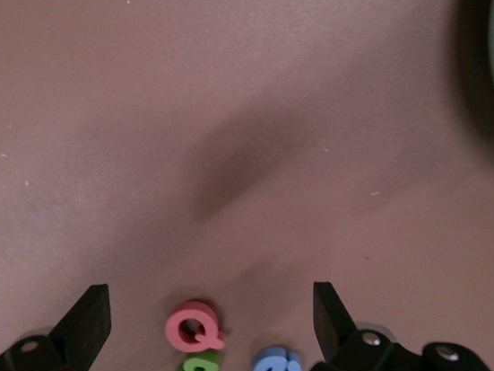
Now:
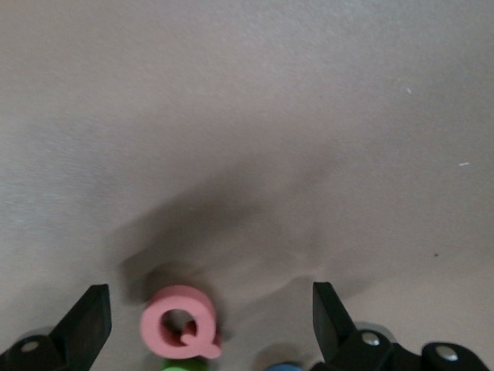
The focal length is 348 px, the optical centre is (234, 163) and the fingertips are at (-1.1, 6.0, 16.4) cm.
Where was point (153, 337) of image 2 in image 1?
[176, 338]
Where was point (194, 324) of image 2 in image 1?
[202, 327]
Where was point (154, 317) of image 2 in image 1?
[174, 325]
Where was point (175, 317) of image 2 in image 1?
[189, 324]
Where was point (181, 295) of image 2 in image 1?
[192, 309]
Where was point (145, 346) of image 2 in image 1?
[171, 345]
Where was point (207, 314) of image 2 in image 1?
[211, 320]
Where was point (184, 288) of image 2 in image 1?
[192, 303]
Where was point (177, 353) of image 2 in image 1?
[193, 348]
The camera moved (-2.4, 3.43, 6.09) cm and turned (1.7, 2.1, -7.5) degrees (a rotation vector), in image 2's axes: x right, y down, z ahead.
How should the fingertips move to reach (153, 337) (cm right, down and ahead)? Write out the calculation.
Match in image 1: (176, 338)
Lens distortion: small, but the point shifts too little to triangulate reliably
Depth ~ 15.3 cm
Right of the camera = (x - centre x) * depth / focal length = (153 - 234) * 15.3 / 348 = -3.6 cm
Down from the camera = (y - centre y) * depth / focal length = (337 - 163) * 15.3 / 348 = 7.7 cm
Offset = (right, down, depth) - fingertips = (-3.6, 7.7, 15.3) - (-1.1, 6.0, 16.4) = (-2.5, 1.7, -1.1) cm
Would closing now pinch that exact spot? maybe
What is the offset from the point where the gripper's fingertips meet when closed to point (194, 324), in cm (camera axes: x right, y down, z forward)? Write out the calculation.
Match in image 1: (202, 327)
Lens distortion: small
With the camera's turn undone = (202, 327) rotated by (-1.7, -2.1, 7.5) degrees = (166, 334)
Parallax in x = 166 - 194 = -28 px
Pixels from centre = 166 - 234 = -68 px
Depth = (focal length * move right - pixels from centre * move ahead) / parallax = (348 * (-2.4) - (-68) * 6.09) / (-28) = (-835.2 - (-414.12)) / (-28) = -421.08 / (-28) = 15.0 cm
Right of the camera = (x - centre x) * depth / focal length = (194 - 234) * 15.0 / 348 = -1.7 cm
Down from the camera = (y - centre y) * depth / focal length = (324 - 163) * 15.0 / 348 = 6.9 cm
Offset = (right, down, depth) - fingertips = (-1.7, 6.9, 15.0) - (-1.1, 6.0, 16.4) = (-0.6, 0.9, -1.4) cm
Would closing now pinch that exact spot? yes
